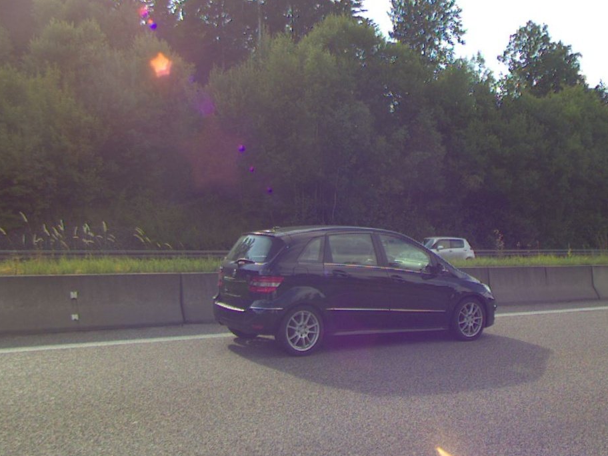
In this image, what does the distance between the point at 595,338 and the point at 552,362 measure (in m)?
2.22

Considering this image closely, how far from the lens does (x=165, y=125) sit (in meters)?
38.7

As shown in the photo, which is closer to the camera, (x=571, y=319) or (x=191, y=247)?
(x=191, y=247)

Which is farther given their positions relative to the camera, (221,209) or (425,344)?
(221,209)

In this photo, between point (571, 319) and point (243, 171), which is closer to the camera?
point (571, 319)

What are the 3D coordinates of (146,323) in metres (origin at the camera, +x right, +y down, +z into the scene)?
(-1.76, 1.02, 7.29)

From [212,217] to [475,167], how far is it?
1702cm

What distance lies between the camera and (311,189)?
3839cm

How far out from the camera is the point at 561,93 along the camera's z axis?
53109 millimetres

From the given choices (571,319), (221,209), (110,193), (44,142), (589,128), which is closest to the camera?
(571,319)

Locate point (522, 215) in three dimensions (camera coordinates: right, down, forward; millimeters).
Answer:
(14993, -845, 45197)

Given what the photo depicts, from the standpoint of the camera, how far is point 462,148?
135 ft

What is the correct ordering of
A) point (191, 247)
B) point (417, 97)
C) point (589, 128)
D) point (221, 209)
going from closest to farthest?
1. point (191, 247)
2. point (221, 209)
3. point (417, 97)
4. point (589, 128)

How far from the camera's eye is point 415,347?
8432 millimetres

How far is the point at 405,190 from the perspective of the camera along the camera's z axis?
44875 millimetres

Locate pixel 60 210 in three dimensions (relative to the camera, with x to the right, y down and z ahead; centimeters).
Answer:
(-1239, -85, 3327)

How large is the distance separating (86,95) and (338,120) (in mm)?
13599

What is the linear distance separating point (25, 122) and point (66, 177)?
3364mm

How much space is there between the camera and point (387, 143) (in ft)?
125

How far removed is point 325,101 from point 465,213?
14.2 metres

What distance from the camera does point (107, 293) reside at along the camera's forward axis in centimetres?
1015

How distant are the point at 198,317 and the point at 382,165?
33.4 meters

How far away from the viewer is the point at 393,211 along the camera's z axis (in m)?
40.5
